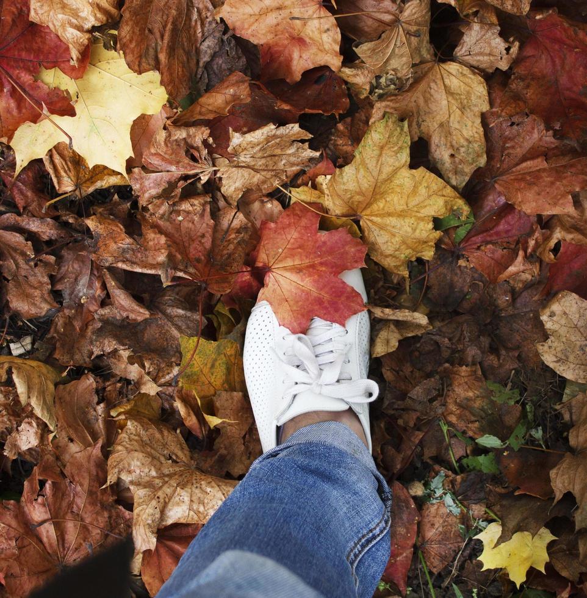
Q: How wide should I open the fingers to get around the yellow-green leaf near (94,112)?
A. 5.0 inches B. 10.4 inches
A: A
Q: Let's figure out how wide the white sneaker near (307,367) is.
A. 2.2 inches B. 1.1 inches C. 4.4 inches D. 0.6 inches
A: C
